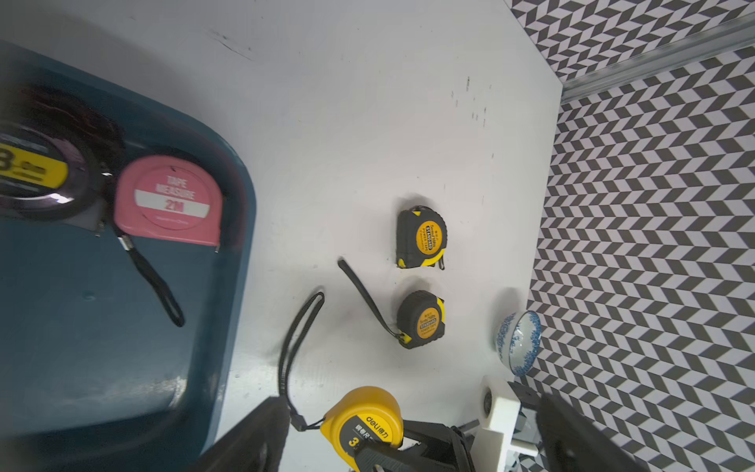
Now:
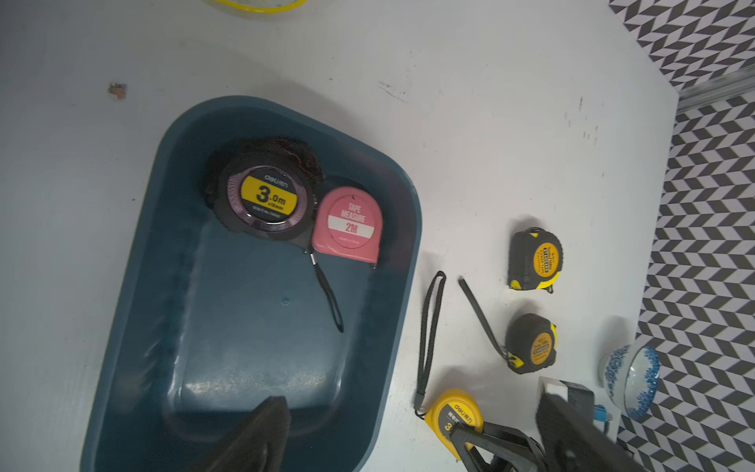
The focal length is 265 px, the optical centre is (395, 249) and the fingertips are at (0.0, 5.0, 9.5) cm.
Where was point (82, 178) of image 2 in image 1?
out of view
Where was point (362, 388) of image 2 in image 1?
[209, 386]
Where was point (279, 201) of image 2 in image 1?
[35, 170]
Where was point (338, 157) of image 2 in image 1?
[138, 117]
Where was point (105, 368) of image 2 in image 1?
out of view
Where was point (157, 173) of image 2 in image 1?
out of view
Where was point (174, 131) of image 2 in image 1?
out of view
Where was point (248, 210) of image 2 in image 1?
out of view
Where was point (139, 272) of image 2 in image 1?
out of view
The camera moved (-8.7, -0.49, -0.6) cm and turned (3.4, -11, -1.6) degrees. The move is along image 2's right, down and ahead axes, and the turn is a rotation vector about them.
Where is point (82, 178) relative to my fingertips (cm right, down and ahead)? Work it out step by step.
Same point in image 1: out of view, so can't triangulate
Estimated depth ≈ 17.7 cm
Right of the camera ≈ -21.0 cm
Down from the camera ≈ -4.5 cm
From the fingertips = (right, down, depth) - fingertips = (-21.0, -4.5, 17.7) - (0.0, 5.0, 9.5) = (-21.0, -9.5, 8.2) cm
Would the fingertips close on that exact spot? no
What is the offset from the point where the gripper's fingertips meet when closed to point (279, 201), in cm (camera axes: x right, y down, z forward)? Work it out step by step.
Same point in image 1: (35, 170)
Lens distortion: small
Corrected for the turn = (35, 170) rotated by (-3.4, 11, 1.6) degrees = (156, 193)
Parallax in x = 156 - 279 = -123 px
Pixels from centre = 156 - 395 = -239 px
Depth = (focal length * move right - pixels from centre * move ahead) / parallax = (265 * (-8.7) - (-239) * (-0.6)) / (-123) = (-2305.5 - 143.4) / (-123) = -2448.9 / (-123) = 19.9 cm
Right of the camera ≈ -8.7 cm
Down from the camera ≈ -3.4 cm
From the fingertips = (right, down, depth) - fingertips = (-8.7, -3.4, 19.9) - (0.0, 5.0, 9.5) = (-8.7, -8.4, 10.4) cm
Would the fingertips close on that exact spot? no
